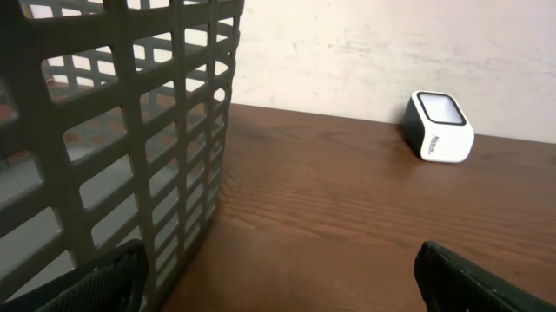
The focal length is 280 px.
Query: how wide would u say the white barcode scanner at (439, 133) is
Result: 11.8 centimeters.
